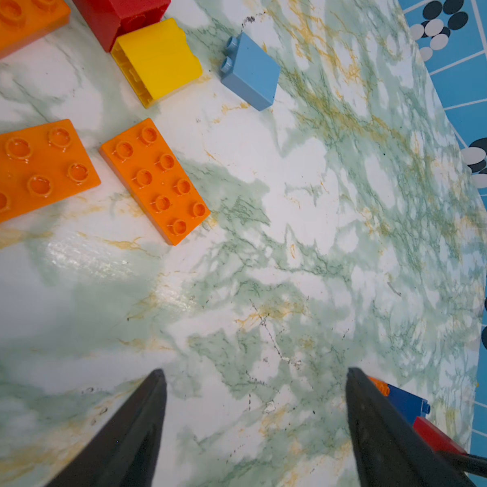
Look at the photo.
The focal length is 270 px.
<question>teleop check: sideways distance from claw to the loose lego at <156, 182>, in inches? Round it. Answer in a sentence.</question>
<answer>The sideways correction needed to align the end effector with the loose lego at <156, 182> is 2 inches to the left.</answer>
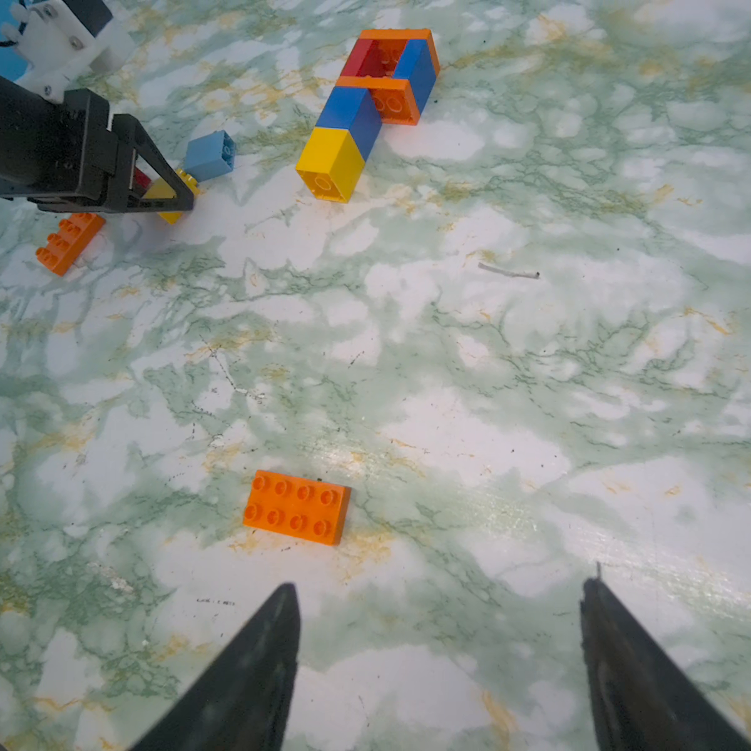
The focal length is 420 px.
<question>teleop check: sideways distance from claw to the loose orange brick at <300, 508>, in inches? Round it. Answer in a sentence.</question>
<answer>The sideways correction needed to align the end effector with the loose orange brick at <300, 508> is 3 inches to the left.</answer>
